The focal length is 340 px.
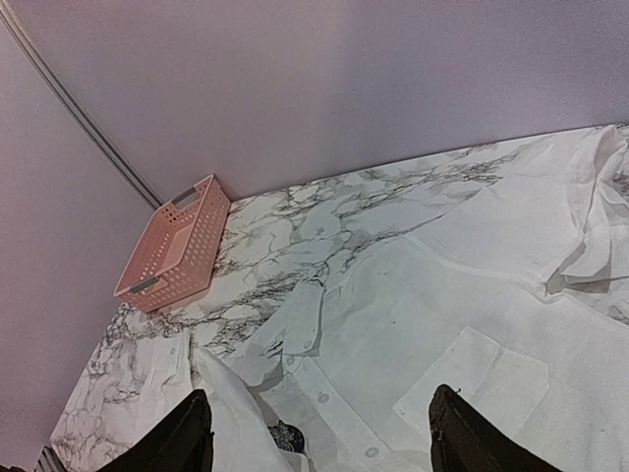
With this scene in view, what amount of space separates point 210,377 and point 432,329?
0.241m

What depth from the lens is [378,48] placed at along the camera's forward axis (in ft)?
1.392

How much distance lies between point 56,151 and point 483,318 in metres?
0.935

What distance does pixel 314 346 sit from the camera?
0.375 m

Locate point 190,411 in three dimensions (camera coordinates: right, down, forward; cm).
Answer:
(-3.4, 4.8, 7.7)

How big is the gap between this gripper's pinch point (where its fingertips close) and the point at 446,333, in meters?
0.253

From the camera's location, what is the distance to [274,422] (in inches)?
12.79

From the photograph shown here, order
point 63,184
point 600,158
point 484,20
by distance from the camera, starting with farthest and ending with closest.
point 63,184, point 484,20, point 600,158

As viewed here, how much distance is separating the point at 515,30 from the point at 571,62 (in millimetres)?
95

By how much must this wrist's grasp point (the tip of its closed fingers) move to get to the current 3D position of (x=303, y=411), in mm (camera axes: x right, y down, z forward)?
(-15, 134, 227)

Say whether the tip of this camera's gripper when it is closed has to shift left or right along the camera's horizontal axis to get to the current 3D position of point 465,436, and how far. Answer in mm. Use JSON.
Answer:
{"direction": "right", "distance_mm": 35}

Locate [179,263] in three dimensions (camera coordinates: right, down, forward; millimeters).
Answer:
(-226, 48, 523)

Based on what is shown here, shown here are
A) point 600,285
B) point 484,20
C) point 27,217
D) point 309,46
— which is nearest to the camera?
point 600,285

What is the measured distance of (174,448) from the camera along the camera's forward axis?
65 millimetres

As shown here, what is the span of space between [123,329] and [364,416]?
59.4 cm

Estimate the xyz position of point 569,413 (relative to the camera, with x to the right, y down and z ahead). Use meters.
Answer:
(0.207, 0.146, 0.191)

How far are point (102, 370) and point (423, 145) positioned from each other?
2.518 ft

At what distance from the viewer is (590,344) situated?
8.57 inches

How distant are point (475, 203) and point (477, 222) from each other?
3.7 cm

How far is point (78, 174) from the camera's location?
70.4 centimetres

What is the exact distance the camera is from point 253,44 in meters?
0.473

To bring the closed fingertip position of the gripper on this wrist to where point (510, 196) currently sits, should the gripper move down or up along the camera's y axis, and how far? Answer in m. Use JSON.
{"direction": "up", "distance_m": 0.102}

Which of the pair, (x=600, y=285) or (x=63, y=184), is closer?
(x=600, y=285)

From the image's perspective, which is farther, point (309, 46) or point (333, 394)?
point (309, 46)

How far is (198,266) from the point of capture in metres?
0.570

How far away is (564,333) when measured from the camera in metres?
0.239

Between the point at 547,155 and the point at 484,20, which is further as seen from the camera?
the point at 547,155
